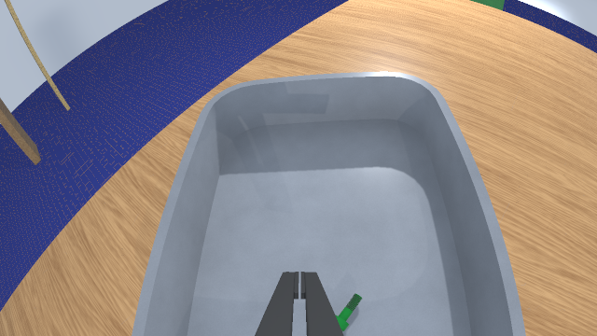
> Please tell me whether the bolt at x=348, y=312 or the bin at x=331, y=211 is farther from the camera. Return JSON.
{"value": "bin"}
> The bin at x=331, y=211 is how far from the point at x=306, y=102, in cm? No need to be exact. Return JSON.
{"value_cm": 10}
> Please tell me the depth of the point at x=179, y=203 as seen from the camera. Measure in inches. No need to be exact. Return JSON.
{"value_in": 7}
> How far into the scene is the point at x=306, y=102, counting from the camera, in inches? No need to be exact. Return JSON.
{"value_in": 10}
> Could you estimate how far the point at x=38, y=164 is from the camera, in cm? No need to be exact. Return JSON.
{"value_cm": 146}
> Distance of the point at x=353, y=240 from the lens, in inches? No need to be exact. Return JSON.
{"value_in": 7}
